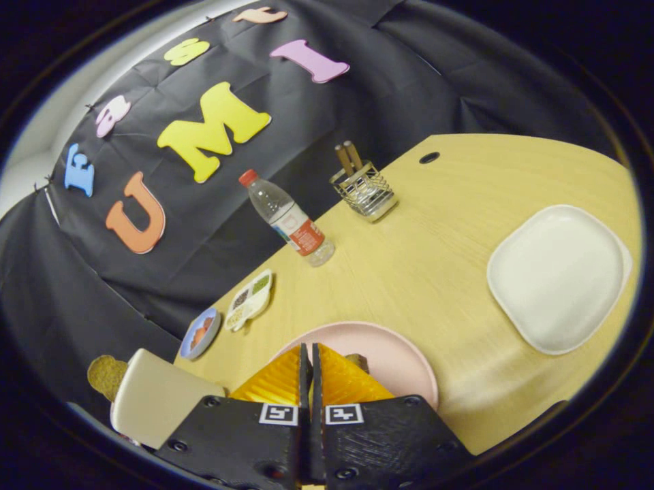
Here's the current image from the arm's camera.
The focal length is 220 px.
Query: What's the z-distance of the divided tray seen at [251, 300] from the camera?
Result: 468 millimetres.
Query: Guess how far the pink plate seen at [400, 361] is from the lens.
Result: 155 millimetres.
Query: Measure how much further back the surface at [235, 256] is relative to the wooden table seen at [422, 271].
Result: 509 millimetres.
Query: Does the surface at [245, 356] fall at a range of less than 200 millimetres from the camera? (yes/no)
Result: No.
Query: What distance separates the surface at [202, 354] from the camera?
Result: 449 millimetres.
